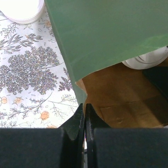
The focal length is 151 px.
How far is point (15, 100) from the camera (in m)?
0.331
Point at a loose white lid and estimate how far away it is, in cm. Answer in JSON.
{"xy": [22, 10], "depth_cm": 30.4}
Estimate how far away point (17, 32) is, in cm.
32.5
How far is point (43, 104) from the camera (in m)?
0.340
